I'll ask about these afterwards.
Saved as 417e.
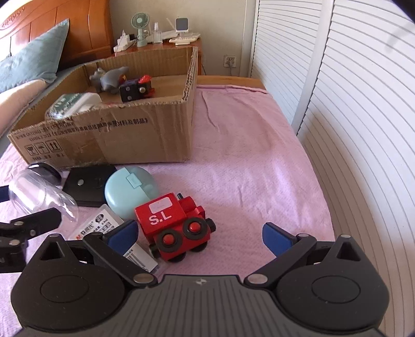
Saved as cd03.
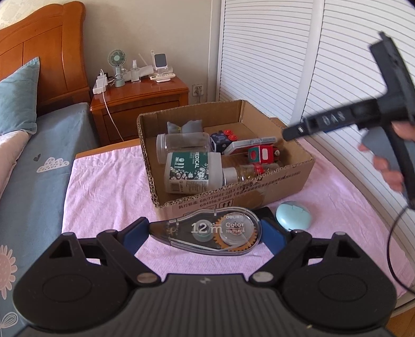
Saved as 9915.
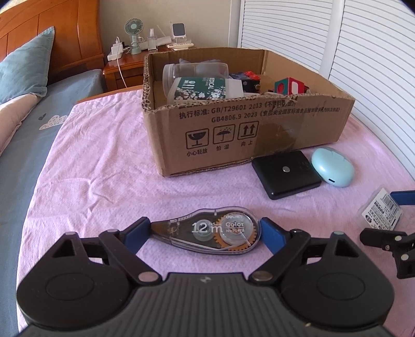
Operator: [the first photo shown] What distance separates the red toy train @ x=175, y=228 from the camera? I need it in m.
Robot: 0.141
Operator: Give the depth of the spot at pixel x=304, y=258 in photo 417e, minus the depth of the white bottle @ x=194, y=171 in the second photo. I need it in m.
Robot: -0.207
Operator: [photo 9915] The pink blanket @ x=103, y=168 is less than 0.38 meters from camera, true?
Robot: Yes
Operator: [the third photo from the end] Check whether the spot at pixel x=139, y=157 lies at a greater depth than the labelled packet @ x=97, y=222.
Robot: Yes
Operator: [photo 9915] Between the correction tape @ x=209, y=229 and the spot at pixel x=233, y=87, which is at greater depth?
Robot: spot at pixel x=233, y=87
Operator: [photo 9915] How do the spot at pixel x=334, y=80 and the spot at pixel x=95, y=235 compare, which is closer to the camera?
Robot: spot at pixel x=95, y=235
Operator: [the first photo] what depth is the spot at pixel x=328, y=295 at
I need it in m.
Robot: 0.041
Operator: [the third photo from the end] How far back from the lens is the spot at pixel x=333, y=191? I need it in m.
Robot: 0.392
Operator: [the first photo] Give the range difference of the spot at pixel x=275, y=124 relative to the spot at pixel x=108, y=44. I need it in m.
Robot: -0.522
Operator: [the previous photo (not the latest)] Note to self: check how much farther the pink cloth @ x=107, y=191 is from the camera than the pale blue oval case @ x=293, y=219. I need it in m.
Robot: 0.051
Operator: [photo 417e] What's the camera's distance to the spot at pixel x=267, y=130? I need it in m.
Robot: 0.250
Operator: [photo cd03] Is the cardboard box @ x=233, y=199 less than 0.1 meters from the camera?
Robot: No
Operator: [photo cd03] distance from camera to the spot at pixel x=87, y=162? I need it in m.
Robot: 0.372
